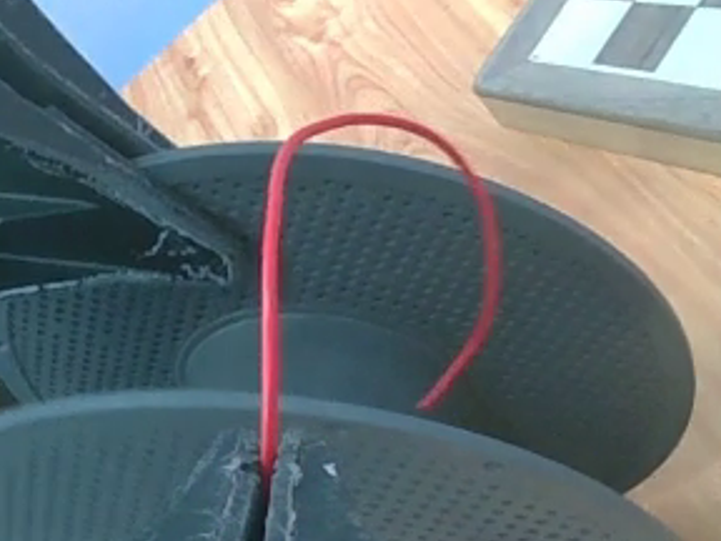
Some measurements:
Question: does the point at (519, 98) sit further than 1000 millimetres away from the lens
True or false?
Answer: false

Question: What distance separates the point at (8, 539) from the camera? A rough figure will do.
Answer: In this image, the depth of the point at (8, 539) is roughly 227 millimetres.

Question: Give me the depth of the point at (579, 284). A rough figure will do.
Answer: The point at (579, 284) sits 246 millimetres from the camera.

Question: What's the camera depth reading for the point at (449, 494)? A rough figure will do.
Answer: From the viewpoint of this photo, the point at (449, 494) is 204 millimetres away.

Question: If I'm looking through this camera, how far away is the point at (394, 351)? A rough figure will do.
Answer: Relative to the camera, the point at (394, 351) sits at a depth of 259 millimetres.

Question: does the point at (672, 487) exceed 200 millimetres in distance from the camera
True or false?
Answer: true

